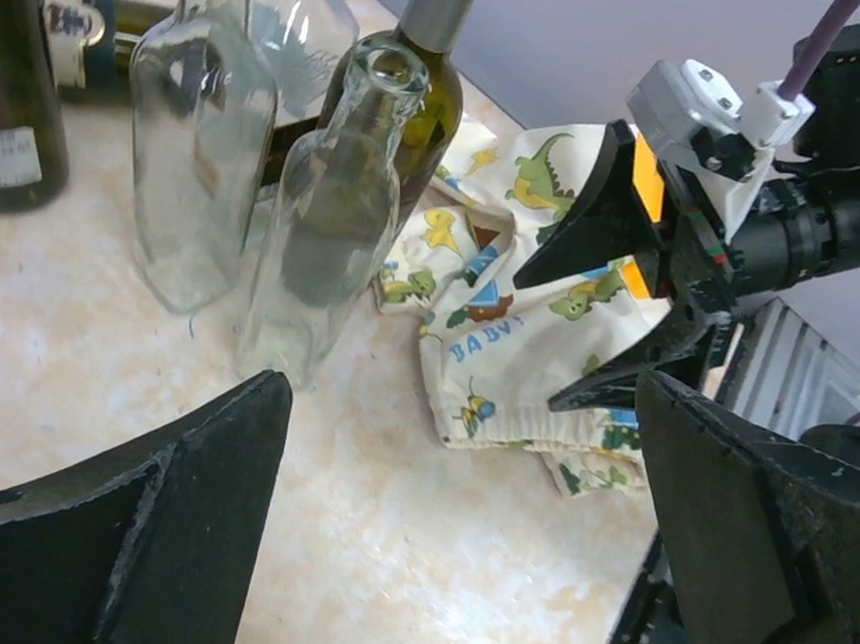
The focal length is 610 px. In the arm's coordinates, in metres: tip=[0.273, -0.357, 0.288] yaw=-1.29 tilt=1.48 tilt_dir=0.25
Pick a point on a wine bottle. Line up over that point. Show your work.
Wine bottle: pixel (439, 0)
Where the gripper would land: (292, 581)
Gap right in the image: about -0.005 m, ignoring height (the point only appears right of the landing spot because of the viewpoint)
Gap up in the image: about 0.200 m
Image right, in the arm's axes = (cos(yaw), sin(yaw)) = (cos(-1.29), sin(-1.29)) = (0.277, -0.961)
Image up, in the arm's axes = (-sin(yaw), cos(yaw)) = (0.961, 0.277)
Move = gap right * image right + gap up * image up = -0.005 * (0.277, -0.961) + 0.200 * (0.961, 0.277) = (0.191, 0.060) m
Target = tip + move = (0.273, -0.357) + (0.191, 0.060) = (0.464, -0.297) m
Distance to move = sqrt(0.191^2 + 0.060^2) = 0.200 m
Lined up already (within 0.02 m)? 0.200 >= 0.02, so no
